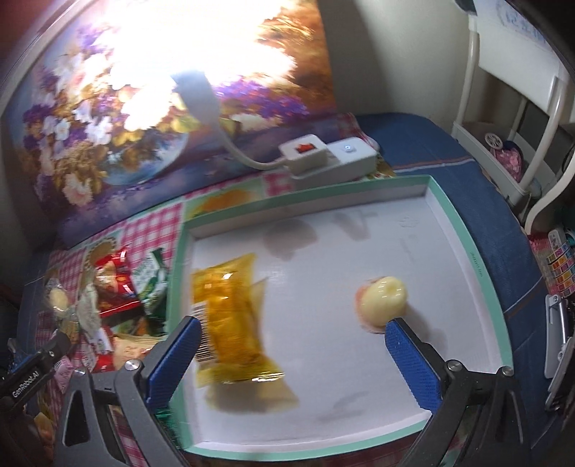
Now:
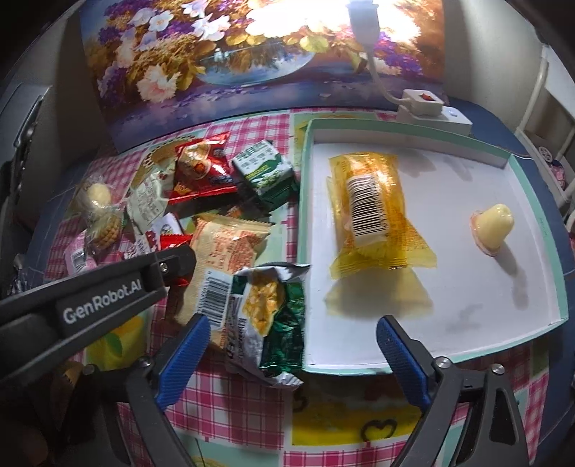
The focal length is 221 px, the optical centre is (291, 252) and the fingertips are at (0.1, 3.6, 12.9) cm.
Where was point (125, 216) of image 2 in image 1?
[79, 323]
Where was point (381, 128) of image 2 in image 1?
[253, 209]
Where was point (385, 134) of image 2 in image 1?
[260, 214]
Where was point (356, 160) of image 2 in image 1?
[199, 282]
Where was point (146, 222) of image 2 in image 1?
[91, 330]
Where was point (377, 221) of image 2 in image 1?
[210, 351]
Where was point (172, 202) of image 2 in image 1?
[102, 315]
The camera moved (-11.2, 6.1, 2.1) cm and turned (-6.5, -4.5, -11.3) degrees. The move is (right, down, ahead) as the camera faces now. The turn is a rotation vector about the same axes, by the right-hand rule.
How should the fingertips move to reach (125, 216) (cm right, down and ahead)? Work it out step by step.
Same point in image 1: (79, 323)
Lens distortion: too large to triangulate
Estimated depth ~ 20.8 cm
Right of the camera ~ -19.9 cm
Down from the camera ~ -4.3 cm
Offset = (right, down, depth) - fingertips = (-19.9, -4.3, 20.8) - (0.1, 3.6, 12.9) = (-20.0, -7.9, 7.9) cm
Would closing now pinch that exact spot? no
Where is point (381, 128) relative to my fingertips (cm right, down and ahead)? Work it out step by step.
Same point in image 1: (253, 209)
Lens distortion: too large to triangulate
Estimated depth ~ 20.2 cm
Right of the camera ~ 10.0 cm
Down from the camera ~ -13.7 cm
Offset = (right, down, depth) - fingertips = (10.0, -13.7, 20.2) - (0.1, 3.6, 12.9) = (9.9, -17.3, 7.3) cm
Would closing now pinch that exact spot? no
